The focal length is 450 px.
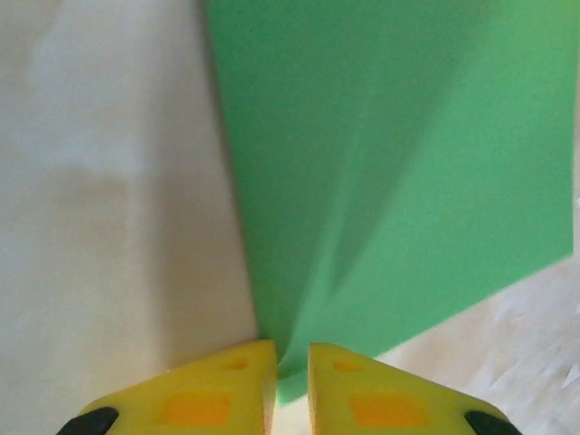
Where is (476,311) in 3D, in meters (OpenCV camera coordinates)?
(0.055, 0.028, 0.134)

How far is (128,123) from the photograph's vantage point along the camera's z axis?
0.204 ft

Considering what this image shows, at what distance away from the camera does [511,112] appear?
10.8cm

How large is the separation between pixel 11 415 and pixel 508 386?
16.1 centimetres

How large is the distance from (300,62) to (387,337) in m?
0.07

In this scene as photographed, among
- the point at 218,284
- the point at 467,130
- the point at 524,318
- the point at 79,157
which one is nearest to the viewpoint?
the point at 79,157

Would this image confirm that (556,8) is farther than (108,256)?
Yes

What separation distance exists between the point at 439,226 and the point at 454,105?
0.03m

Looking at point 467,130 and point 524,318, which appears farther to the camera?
point 524,318

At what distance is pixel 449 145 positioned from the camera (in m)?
0.10

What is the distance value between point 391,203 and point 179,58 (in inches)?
2.14

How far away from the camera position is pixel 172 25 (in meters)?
0.06

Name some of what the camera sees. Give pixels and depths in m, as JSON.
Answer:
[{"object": "sheet", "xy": [407, 129], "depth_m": 0.091}]

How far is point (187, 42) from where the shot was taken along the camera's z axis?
0.06m

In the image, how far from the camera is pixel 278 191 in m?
0.08

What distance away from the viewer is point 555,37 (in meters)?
0.11

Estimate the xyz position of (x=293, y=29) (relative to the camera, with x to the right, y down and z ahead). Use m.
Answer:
(0.001, -0.030, 0.070)

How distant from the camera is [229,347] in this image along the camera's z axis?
0.288 feet
